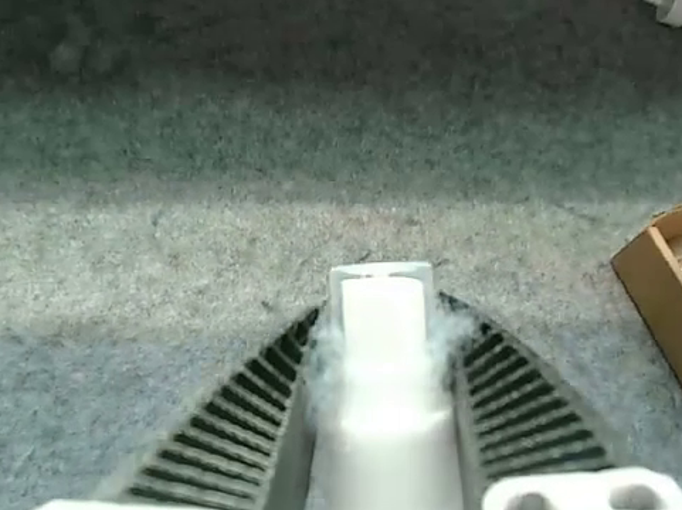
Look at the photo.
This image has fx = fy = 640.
how far away is point (438,114) from the camera in this shot
1) 37.3 centimeters 2) 58.2 centimeters 3) 90.8 centimeters
=> 1
Point (637,176) and point (411,190): distance?
1) 22.7 centimeters 2) 14.5 centimeters
=> 2
Let me know the depth of point (243,254).
1) 31.7 centimeters 2) 20.8 centimeters 3) 48.4 centimeters
=> 1
Taking 79 centimeters as the threshold, is point (411,190) beyond it from the camera?
1) No 2) Yes
=> 1
